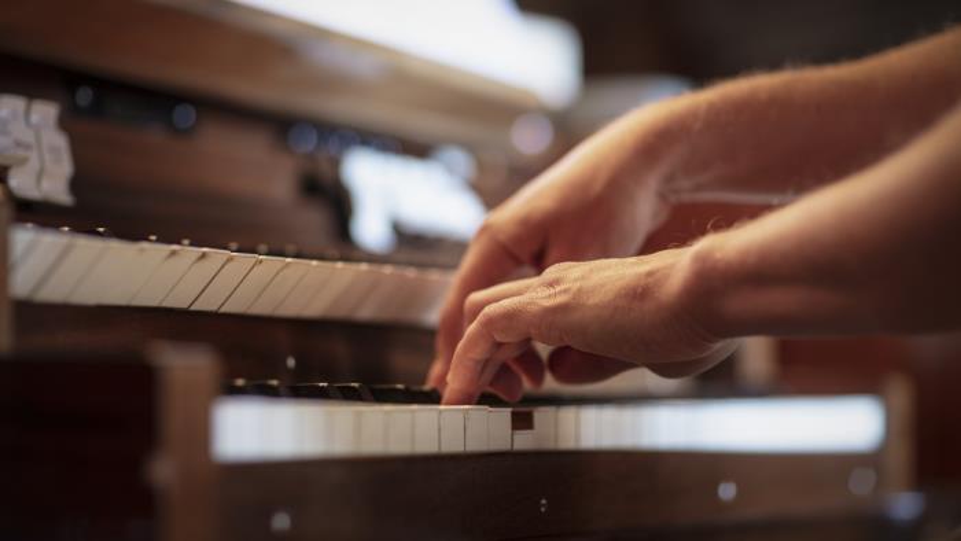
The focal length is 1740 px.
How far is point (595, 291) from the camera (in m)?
1.167
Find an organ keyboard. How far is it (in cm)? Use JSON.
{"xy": [214, 278], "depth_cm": 120.7}
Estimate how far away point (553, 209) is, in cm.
140.9
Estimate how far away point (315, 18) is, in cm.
166.5
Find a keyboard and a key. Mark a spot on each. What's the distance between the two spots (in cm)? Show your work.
Keyboard: pixel (525, 424), depth: about 120.6 cm
Key: pixel (166, 276), depth: about 117.1 cm
Difference in the image plane: about 26.3 cm
Depth difference = 120.6 - 117.1 = 3.5 cm
Total distance = sqrt(difference in the image plane^2 + depth difference^2) = sqrt(26.3^2 + 3.5^2) = 26.5 cm
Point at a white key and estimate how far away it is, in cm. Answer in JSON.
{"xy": [70, 269], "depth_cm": 109.6}
